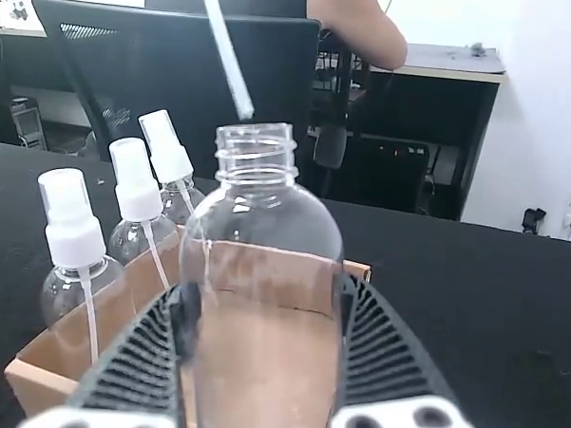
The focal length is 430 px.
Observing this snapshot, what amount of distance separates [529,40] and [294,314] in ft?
5.705

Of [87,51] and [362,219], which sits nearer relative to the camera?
[362,219]

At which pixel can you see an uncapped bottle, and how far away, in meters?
(259, 262), 0.109 meters

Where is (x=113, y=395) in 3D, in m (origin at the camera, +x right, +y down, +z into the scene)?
(-0.034, 0.036, 0.087)

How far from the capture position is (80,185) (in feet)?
0.623

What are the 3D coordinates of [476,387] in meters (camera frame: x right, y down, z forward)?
(0.117, 0.107, 0.265)

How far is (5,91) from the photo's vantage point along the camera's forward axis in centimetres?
196.5

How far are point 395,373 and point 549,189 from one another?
1536mm

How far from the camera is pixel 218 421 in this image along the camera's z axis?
0.119 m

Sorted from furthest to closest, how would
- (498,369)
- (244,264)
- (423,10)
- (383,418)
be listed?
(423,10) → (498,369) → (244,264) → (383,418)

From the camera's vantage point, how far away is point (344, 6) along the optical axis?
95.8 cm

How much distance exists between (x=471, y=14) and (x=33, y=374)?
1981mm

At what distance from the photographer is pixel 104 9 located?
0.741 metres

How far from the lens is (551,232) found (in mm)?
1352

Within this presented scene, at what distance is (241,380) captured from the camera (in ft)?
0.377

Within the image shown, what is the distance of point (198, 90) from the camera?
2.599ft

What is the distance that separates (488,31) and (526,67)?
0.328m

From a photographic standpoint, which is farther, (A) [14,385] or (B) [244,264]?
(A) [14,385]
